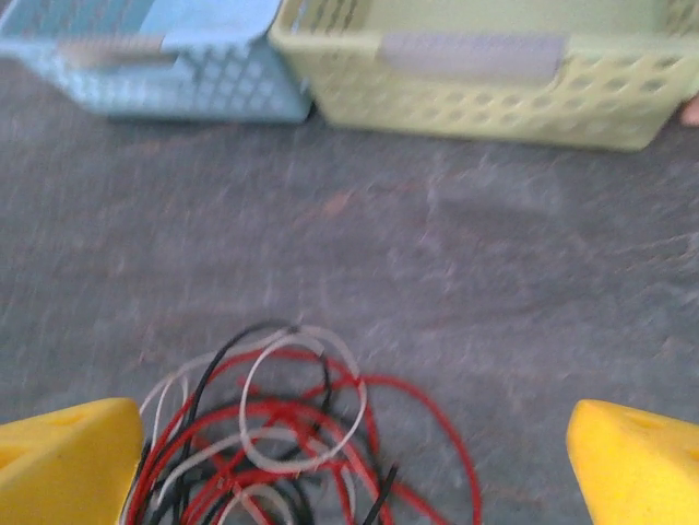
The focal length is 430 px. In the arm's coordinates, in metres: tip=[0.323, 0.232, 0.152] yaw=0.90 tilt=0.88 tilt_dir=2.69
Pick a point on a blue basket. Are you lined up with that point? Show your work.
Blue basket: at (158, 59)
Where the gripper would land if lowered vertically: (423, 429)
Error right in the image ≈ -0.129 m
Error up in the image ≈ 0.196 m
Image right, in the arm's axes = (cos(yaw), sin(yaw)) = (cos(0.90), sin(0.90)) = (0.622, 0.783)
Image up, in the arm's axes = (-sin(yaw), cos(yaw)) = (-0.783, 0.622)
Move = error right × image right + error up × image up = -0.129 × (0.622, 0.783) + 0.196 × (-0.783, 0.622) = (-0.234, 0.021) m
Target = tip + move = (0.323, 0.232) + (-0.234, 0.021) = (0.089, 0.253) m
Distance to move = √((-0.234)² + 0.021²) = 0.235 m
Lined up (within 0.02 m)? 0.235 ≥ 0.02, so no
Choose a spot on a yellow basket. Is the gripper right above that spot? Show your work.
Yellow basket: at (593, 73)
Where the gripper would land if lowered vertically: (423, 429)
Error right in the image ≈ 0.091 m
Error up in the image ≈ 0.143 m
Image right, in the arm's axes = (cos(yaw), sin(yaw)) = (cos(0.90), sin(0.90)) = (0.622, 0.783)
Image up, in the arm's axes = (-sin(yaw), cos(yaw)) = (-0.783, 0.622)
Move = error right × image right + error up × image up = 0.091 × (0.622, 0.783) + 0.143 × (-0.783, 0.622) = (-0.055, 0.160) m
Target = tip + move = (0.323, 0.232) + (-0.055, 0.160) = (0.268, 0.392) m
Distance to move = √((-0.055)² + 0.160²) = 0.169 m
Lined up (within 0.02 m)? 0.169 ≥ 0.02, so no
